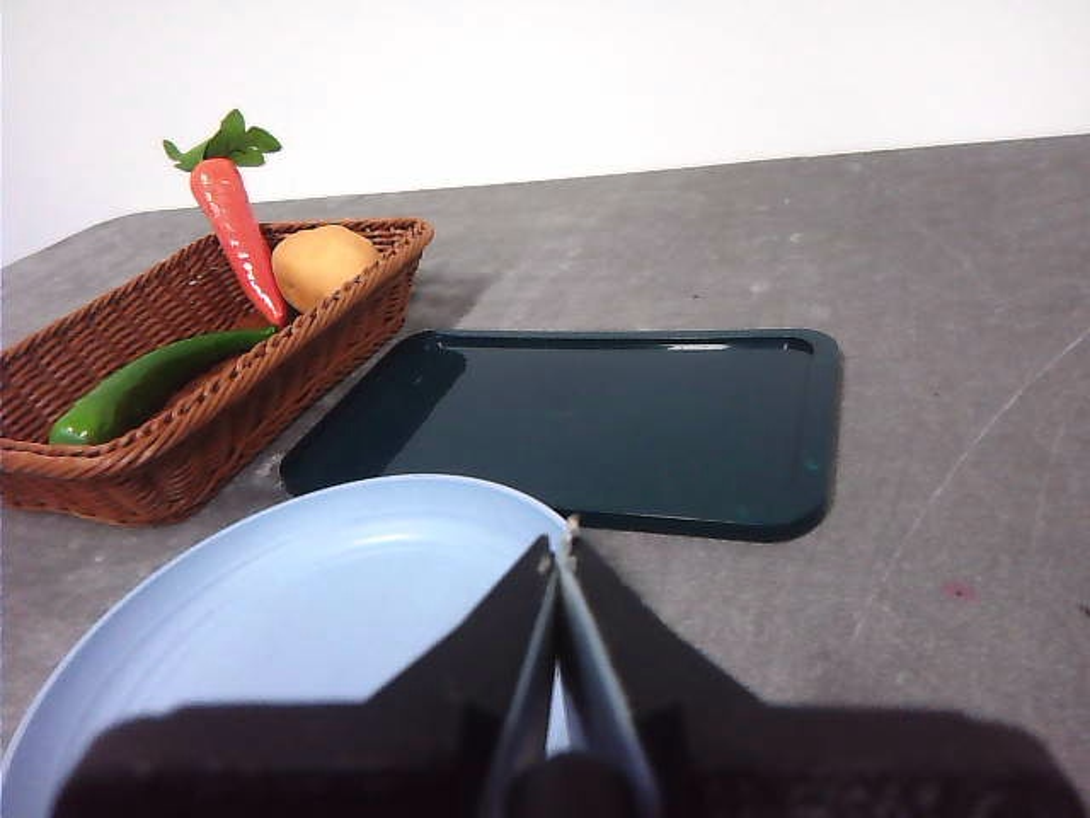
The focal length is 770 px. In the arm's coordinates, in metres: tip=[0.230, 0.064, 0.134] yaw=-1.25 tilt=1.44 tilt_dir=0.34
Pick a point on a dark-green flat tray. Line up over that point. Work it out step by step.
Dark-green flat tray: at (596, 420)
Spot straight below the gripper: below the picture
Error right in the picture ≈ 0.006 m
Error up in the picture ≈ 0.244 m
Picture right, in the arm's axes = (cos(yaw), sin(yaw)) = (cos(-1.25), sin(-1.25)) = (0.315, -0.949)
Picture up, in the arm's axes = (-sin(yaw), cos(yaw)) = (0.949, 0.315)
Move = error right · picture right + error up · picture up = 0.006 · (0.315, -0.949) + 0.244 · (0.949, 0.315) = (0.233, 0.071) m
Goal = tip + move = (0.230, 0.064) + (0.233, 0.071) = (0.463, 0.135) m
Length of the move = √(0.233² + 0.071²) = 0.244 m
Lined up to begin with (within 0.02 m)? 0.244 ≥ 0.02, so no
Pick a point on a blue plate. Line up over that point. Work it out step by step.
Blue plate: at (341, 595)
Spot straight below the gripper: below the picture
Error right in the picture ≈ -0.106 m
Error up in the picture ≈ 0.148 m
Picture right, in the arm's axes = (cos(yaw), sin(yaw)) = (cos(-1.25), sin(-1.25)) = (0.315, -0.949)
Picture up, in the arm's axes = (-sin(yaw), cos(yaw)) = (0.949, 0.315)
Move = error right · picture right + error up · picture up = -0.106 · (0.315, -0.949) + 0.148 · (0.949, 0.315) = (0.107, 0.147) m
Goal = tip + move = (0.230, 0.064) + (0.107, 0.147) = (0.337, 0.211) m
Length of the move = √(0.107² + 0.147²) = 0.182 m
Lined up to begin with (within 0.02 m)? 0.182 ≥ 0.02, so no
